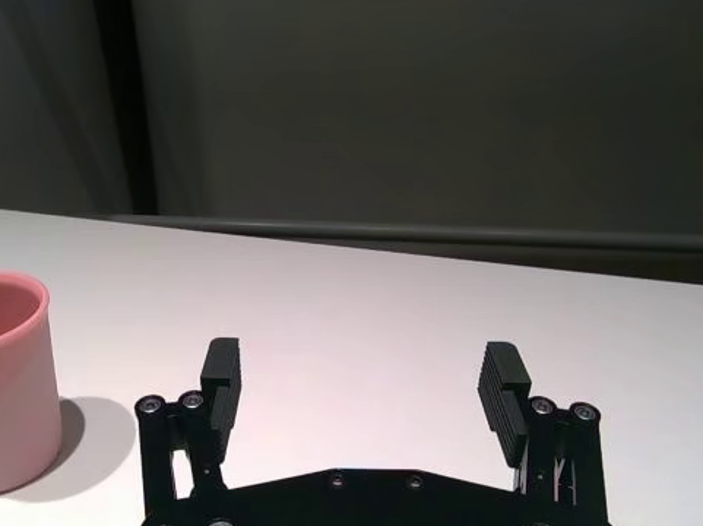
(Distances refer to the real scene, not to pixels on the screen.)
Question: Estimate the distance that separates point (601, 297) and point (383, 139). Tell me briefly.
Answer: The distance from point (601, 297) to point (383, 139) is 55.5 cm.

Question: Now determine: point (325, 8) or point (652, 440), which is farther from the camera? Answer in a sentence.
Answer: Comparing point (325, 8) with point (652, 440), the object at greater depth is point (325, 8).

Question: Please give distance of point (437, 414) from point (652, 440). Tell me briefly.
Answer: Point (437, 414) and point (652, 440) sit about 10.9 cm from each other.

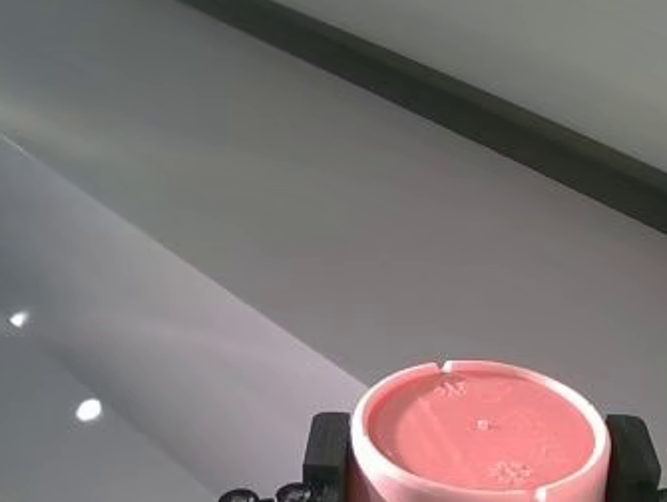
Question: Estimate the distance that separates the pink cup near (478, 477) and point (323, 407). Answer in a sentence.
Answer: The distance from the pink cup near (478, 477) to point (323, 407) is 61.4 cm.

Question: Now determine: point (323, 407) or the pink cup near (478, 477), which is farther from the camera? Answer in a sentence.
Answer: Comparing point (323, 407) with the pink cup near (478, 477), the object at greater depth is point (323, 407).

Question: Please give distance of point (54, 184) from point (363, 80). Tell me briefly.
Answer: Point (54, 184) and point (363, 80) sit about 39.9 cm from each other.

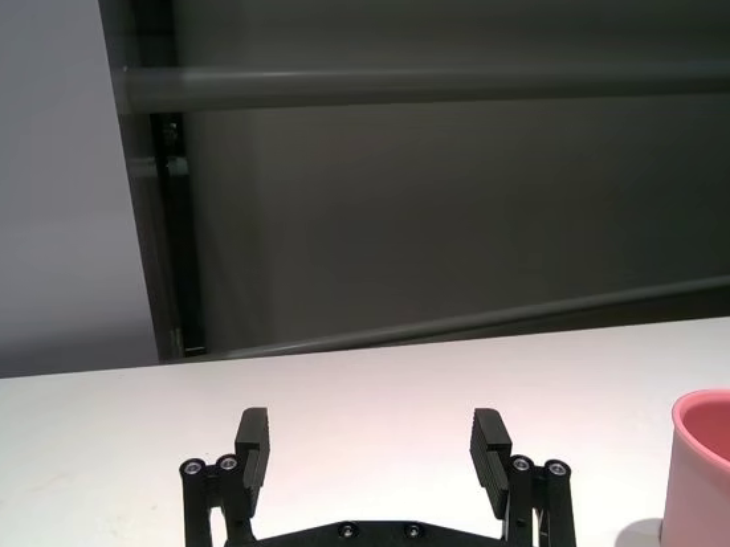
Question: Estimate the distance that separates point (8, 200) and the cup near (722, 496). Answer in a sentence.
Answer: The distance from point (8, 200) to the cup near (722, 496) is 50.2 cm.

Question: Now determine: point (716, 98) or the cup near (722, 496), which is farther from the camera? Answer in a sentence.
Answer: Comparing point (716, 98) with the cup near (722, 496), the object at greater depth is point (716, 98).

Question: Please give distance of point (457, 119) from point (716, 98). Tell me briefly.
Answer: Point (457, 119) and point (716, 98) sit about 55.9 cm from each other.

